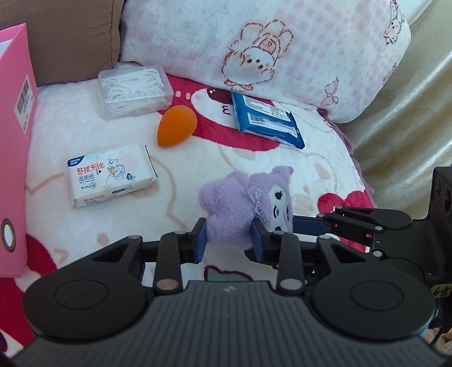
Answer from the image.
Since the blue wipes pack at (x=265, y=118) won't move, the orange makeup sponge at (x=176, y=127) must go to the right in the image to meet it.
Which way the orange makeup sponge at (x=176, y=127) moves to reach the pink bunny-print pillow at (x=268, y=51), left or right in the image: right.
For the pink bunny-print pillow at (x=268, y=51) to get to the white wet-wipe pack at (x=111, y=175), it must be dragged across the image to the left.
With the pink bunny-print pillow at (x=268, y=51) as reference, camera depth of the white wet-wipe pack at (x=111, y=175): closer.
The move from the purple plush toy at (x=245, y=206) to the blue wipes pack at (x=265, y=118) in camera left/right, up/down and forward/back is 4.4 centimetres to the right, 10.6 centimetres up and 15.7 centimetres forward.
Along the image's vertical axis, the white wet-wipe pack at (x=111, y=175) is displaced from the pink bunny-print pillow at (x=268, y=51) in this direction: down.
